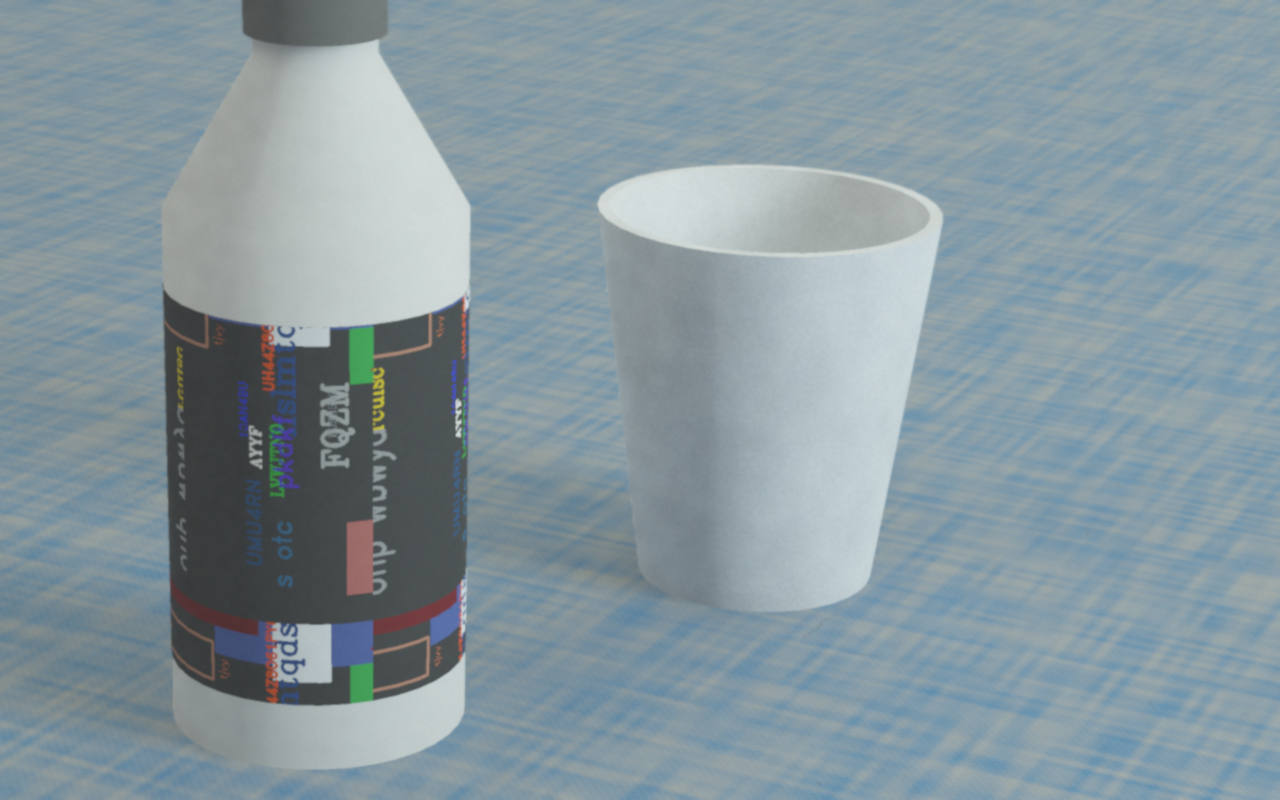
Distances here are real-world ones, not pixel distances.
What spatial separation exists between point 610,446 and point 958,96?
46.6cm

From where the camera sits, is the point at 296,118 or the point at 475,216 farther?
the point at 475,216

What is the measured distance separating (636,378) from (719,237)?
0.06m

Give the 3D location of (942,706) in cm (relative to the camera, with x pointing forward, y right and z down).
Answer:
(68.0, 6.9, 7.0)

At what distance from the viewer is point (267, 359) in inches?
24.04

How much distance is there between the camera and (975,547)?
0.77 m

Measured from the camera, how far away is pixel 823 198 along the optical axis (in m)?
0.76

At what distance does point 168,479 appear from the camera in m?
0.64

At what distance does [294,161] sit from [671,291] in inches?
4.85

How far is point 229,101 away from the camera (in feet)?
2.03

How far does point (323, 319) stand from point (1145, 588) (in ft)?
0.81

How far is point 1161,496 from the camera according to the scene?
81.3 centimetres

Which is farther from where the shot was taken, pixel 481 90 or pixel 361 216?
pixel 481 90

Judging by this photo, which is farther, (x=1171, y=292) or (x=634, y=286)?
(x=1171, y=292)

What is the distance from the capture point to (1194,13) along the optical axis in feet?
4.72

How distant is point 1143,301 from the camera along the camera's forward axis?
3.232ft

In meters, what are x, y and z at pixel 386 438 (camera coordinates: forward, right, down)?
(0.621, -0.052, 0.008)
